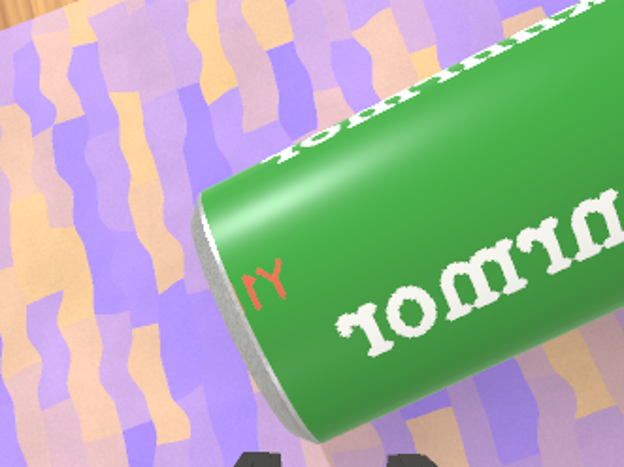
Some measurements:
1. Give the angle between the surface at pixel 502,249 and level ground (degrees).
32
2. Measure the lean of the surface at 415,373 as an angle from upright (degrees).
25
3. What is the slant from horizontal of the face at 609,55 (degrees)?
14
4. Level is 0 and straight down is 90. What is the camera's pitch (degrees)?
70
